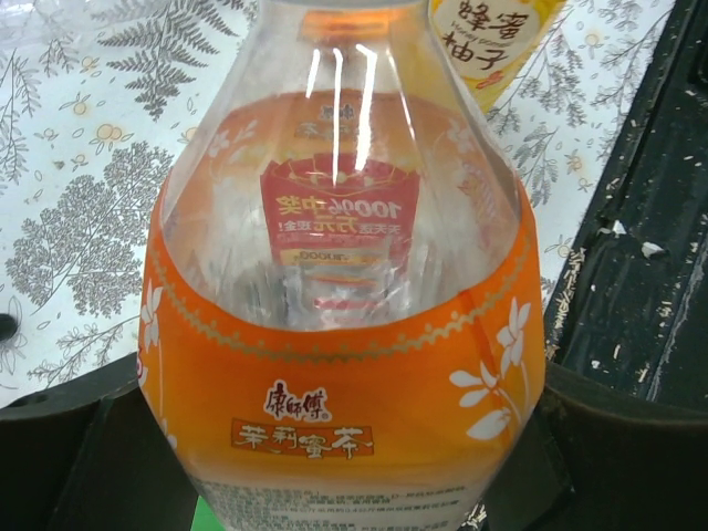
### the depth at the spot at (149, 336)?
7.3 centimeters.

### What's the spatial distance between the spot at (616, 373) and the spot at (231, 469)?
30.9 centimeters.

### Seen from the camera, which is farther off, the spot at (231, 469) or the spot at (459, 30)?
The spot at (459, 30).

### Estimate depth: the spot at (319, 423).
6.3 centimeters.

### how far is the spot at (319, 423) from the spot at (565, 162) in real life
30.7 centimeters.

